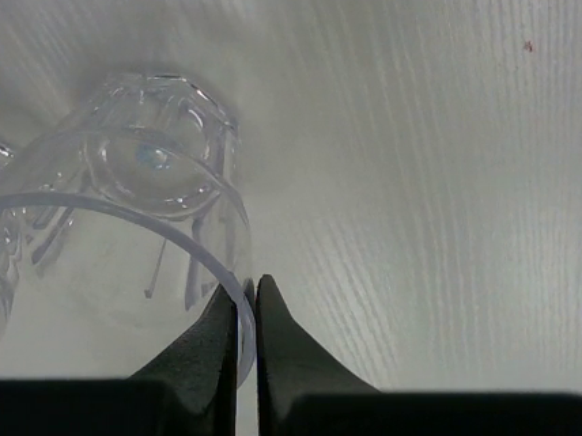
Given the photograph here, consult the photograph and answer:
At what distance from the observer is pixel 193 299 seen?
244 millimetres

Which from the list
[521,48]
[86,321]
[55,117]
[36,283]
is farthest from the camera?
[86,321]

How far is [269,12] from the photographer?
16.8 centimetres

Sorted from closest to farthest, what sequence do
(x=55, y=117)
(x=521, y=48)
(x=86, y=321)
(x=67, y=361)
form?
1. (x=521, y=48)
2. (x=55, y=117)
3. (x=86, y=321)
4. (x=67, y=361)

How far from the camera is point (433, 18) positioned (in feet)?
0.551

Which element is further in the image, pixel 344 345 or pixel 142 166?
pixel 344 345

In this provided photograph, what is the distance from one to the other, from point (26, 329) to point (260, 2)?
0.200m

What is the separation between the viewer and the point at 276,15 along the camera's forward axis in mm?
168

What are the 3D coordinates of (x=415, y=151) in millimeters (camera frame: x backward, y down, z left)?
(-197, -24, -45)

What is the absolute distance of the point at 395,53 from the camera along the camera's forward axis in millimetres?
175

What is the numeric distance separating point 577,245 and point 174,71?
0.172 meters

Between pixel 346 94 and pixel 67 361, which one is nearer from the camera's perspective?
pixel 346 94

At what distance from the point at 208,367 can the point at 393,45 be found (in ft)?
0.420

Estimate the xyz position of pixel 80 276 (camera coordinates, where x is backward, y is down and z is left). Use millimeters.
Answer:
(-238, 27, 97)

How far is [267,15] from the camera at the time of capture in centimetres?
16.8

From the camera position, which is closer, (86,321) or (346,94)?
(346,94)

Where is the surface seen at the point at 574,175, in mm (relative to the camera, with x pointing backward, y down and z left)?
(-201, -15, -103)

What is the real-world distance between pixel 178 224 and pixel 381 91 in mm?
85

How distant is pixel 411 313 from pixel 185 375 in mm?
187

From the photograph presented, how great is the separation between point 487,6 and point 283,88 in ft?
0.222

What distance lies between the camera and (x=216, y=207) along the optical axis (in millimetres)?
201

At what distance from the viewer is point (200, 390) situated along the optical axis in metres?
0.073

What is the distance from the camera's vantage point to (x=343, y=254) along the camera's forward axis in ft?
0.755
